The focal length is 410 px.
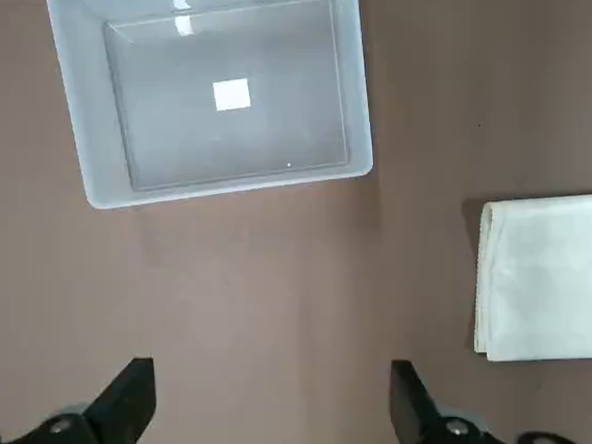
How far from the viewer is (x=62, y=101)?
1.751 ft

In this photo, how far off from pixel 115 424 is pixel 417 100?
520 millimetres

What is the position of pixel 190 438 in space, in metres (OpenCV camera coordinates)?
(-0.158, 0.323, 0.590)

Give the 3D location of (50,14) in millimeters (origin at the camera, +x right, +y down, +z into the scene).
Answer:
(-257, -218, 428)

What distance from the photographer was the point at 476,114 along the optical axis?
537 millimetres

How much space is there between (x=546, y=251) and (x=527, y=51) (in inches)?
10.50

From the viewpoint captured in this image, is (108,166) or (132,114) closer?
(108,166)

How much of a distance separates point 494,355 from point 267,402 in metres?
0.335

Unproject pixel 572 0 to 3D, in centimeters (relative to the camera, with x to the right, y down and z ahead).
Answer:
(35.2, -28.2, 51.9)

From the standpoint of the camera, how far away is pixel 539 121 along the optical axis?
538 millimetres

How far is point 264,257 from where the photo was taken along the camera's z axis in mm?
559

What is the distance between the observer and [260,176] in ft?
1.775

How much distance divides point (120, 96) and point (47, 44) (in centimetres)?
10.9

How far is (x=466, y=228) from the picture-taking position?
0.555 metres

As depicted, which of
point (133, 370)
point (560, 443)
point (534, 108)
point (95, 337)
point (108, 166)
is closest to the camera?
point (560, 443)

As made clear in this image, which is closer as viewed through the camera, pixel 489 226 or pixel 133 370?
pixel 133 370

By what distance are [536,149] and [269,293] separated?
412 millimetres

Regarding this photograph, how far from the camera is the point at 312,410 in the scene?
585 mm

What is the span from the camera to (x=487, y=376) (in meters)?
0.581

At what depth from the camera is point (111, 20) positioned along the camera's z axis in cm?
52.0

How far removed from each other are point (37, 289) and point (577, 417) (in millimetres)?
810

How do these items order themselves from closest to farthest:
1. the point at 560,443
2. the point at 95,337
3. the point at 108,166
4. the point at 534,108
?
the point at 560,443
the point at 108,166
the point at 534,108
the point at 95,337

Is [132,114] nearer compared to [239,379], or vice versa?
[132,114]
